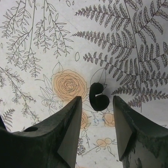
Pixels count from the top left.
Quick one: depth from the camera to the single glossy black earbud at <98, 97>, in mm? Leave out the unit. 156
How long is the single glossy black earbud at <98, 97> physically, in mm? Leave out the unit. 28
